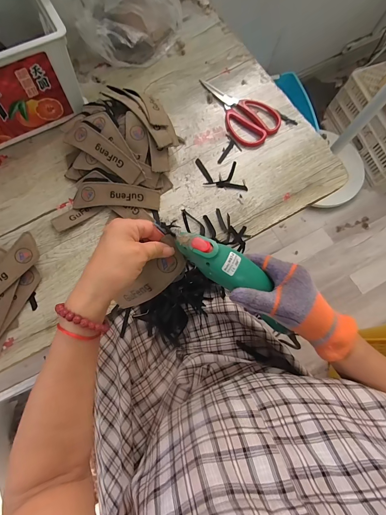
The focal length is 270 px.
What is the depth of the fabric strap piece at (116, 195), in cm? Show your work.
Edge pixels: (75, 195), (160, 197)
True size across the view ≈ 15.2 cm
Size in the image = √((160 − 75)² + (197 − 195)²) = 85 px
Distance = focal length × true size ÷ size in the image = 270 × 15.2 ÷ 85 = 48.3 cm
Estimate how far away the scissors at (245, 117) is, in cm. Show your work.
Edge pixels: (202, 85), (279, 114)
True size across the view ≈ 16.7 cm
Size in the image = √((279 − 202)² + (114 − 85)²) = 82 px
Distance = focal length × true size ÷ size in the image = 270 × 16.7 ÷ 82 = 55.0 cm
